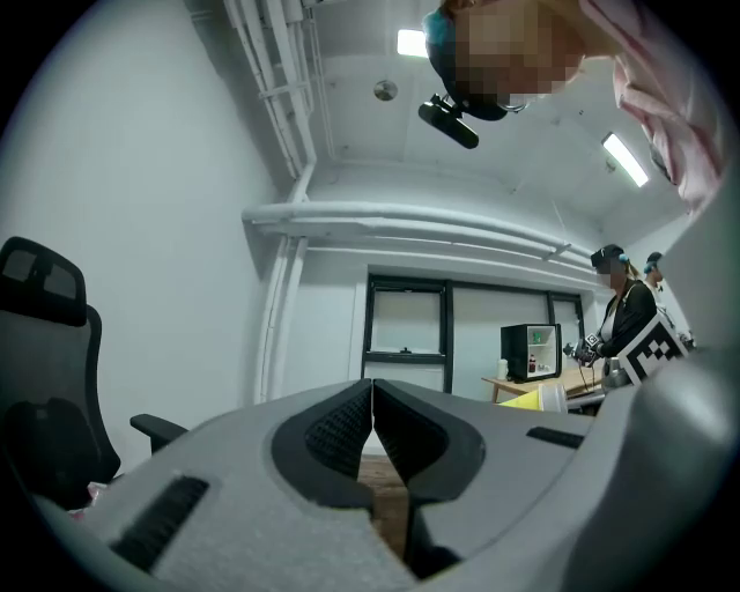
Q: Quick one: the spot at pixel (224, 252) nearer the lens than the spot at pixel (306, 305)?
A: Yes.
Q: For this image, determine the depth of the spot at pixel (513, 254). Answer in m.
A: 1.71 m.
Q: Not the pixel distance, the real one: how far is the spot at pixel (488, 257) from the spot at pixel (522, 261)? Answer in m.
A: 0.52 m.
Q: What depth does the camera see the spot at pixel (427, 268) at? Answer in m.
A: 1.68 m.
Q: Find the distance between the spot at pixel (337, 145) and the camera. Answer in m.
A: 1.76 m.
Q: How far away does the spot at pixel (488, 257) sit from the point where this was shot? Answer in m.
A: 1.70 m.
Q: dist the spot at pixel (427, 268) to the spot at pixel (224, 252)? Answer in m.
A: 1.81 m.
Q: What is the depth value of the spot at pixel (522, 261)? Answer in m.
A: 1.69 m.
